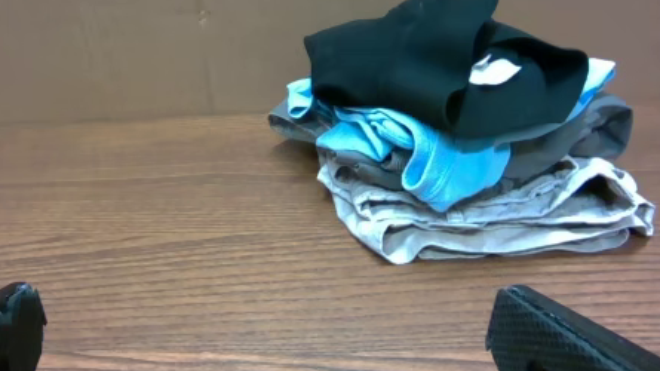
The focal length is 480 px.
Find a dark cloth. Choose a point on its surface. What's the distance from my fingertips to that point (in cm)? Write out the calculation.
Where the fingertips would meet: at (264, 309), depth ≈ 9.5 cm
Dark cloth: at (390, 61), depth ≈ 38.1 cm
Forward = object depth - fingertip depth = 38.1 - 9.5 = 28.6 cm
Right of the fingertips ≈ 9.9 cm
Down from the fingertips ≈ -9.1 cm
Distance = √(forward² + right² + down²) = √(28.6² + 9.9² + (-9.1)²) = 31.6 cm
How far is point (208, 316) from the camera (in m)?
0.331
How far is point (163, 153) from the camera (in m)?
0.555
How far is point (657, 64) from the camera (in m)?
0.574
